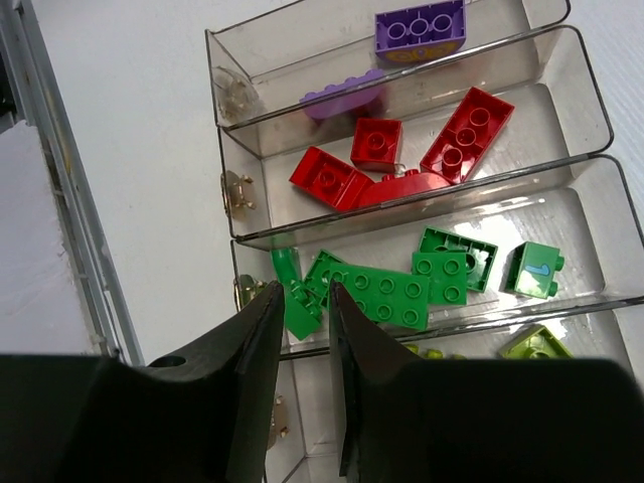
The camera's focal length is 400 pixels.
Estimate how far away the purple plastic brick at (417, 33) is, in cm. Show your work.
True span ~ 6.4 cm
Opposite edges: (375, 41), (465, 26)
Span in the image = sqrt((465 - 375)**2 + (41 - 26)**2) = 91 px
Depth = focal length * true span / span in the image = 400 * 6.4 / 91 = 28.1 cm
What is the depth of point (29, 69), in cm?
43.5
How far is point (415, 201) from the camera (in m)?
0.23
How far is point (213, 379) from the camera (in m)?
0.06
